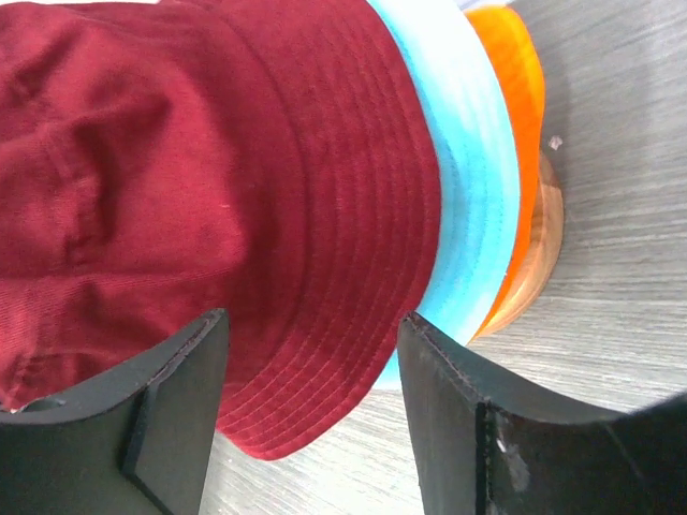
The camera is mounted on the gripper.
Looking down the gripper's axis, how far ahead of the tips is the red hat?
0.045 m
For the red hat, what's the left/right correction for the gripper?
0.050 m to the left
